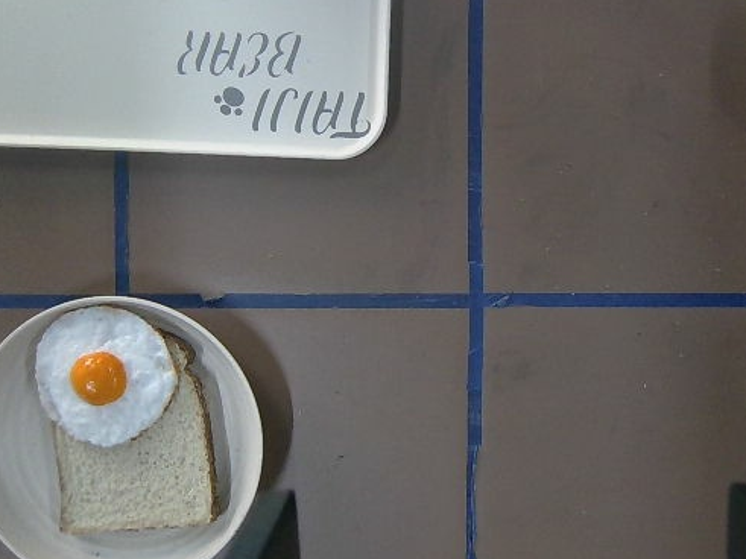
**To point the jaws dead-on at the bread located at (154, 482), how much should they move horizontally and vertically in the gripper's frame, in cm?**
21.6 centimeters to the left, then 13.4 centimeters down.

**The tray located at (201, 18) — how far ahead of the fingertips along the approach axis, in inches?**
About 13.4 inches.

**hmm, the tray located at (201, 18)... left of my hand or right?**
Left.

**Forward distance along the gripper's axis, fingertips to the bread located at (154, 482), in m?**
About 0.301 meters.

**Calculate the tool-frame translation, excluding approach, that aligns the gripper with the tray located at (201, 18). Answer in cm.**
18.6 centimeters to the left, then 17.7 centimeters up.

